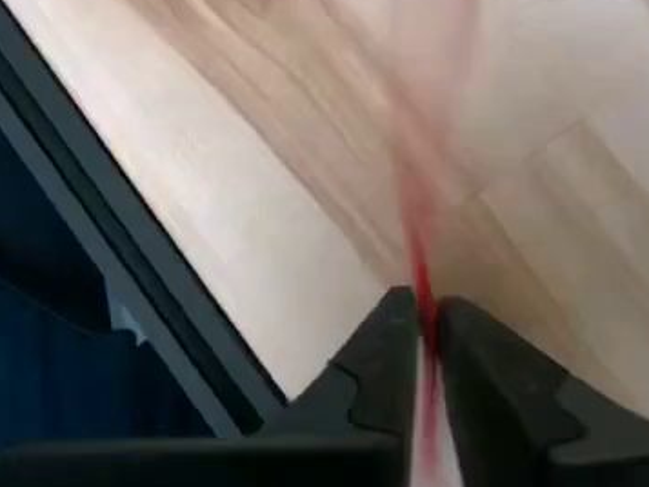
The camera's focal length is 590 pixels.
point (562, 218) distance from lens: 9.8 centimetres.
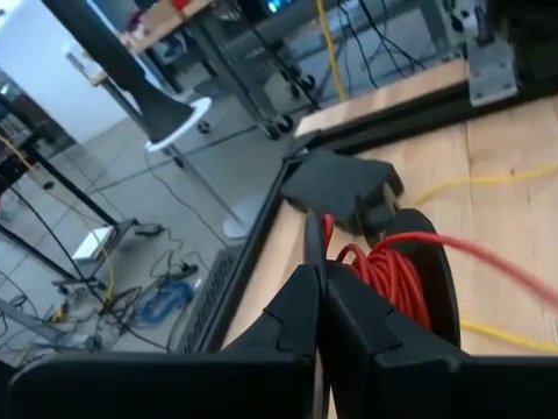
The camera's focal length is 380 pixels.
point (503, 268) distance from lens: 31.1 centimetres.
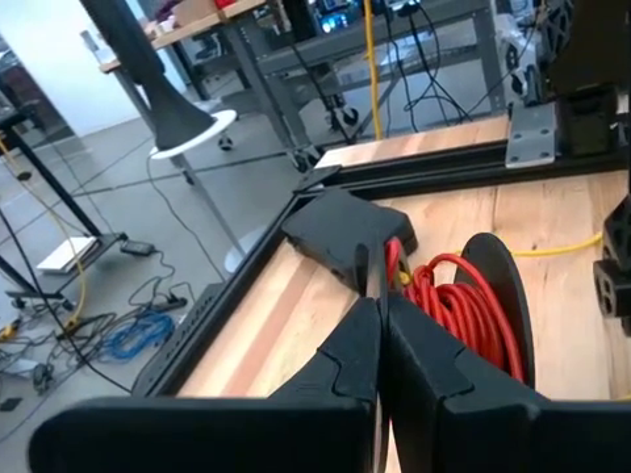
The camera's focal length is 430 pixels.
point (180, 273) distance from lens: 225.9 centimetres.
